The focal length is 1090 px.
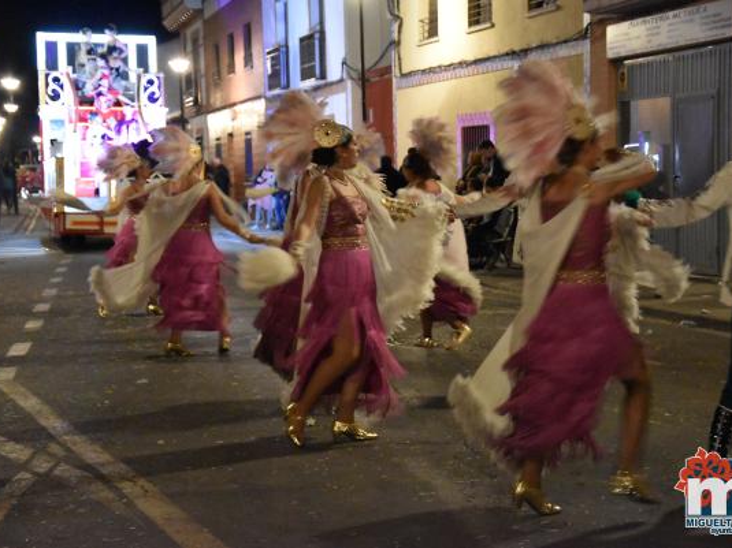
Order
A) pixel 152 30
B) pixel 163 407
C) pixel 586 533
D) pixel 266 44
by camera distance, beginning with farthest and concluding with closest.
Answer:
pixel 152 30 → pixel 266 44 → pixel 163 407 → pixel 586 533

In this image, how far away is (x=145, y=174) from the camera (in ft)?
36.4

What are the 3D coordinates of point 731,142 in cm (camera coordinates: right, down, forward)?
(484, -174, 1445)

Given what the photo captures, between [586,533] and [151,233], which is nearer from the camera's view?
[586,533]

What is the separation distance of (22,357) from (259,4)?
26.4m

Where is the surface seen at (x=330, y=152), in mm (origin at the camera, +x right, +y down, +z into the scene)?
(-197, -673, 6032)

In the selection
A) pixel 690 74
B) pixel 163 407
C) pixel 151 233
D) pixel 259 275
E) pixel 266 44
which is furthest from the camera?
pixel 266 44

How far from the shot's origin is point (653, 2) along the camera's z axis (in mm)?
15131

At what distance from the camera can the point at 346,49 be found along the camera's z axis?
26846 millimetres

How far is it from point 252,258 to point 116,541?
1527 millimetres

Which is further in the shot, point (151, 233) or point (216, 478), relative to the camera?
point (151, 233)

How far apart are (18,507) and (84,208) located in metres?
4.29

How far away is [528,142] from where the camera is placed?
456 centimetres

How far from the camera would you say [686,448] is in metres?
5.92

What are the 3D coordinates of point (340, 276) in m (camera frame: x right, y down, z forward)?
(-0.14, 0.02, 6.04)

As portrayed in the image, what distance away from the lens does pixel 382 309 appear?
20.4ft

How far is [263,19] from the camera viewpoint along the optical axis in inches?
1332

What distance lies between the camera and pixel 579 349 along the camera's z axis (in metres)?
4.55

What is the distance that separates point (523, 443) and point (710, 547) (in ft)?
2.80

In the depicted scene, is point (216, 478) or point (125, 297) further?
point (125, 297)

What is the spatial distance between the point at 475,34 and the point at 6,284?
10291mm

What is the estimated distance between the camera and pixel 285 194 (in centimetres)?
2610

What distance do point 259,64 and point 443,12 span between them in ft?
45.5
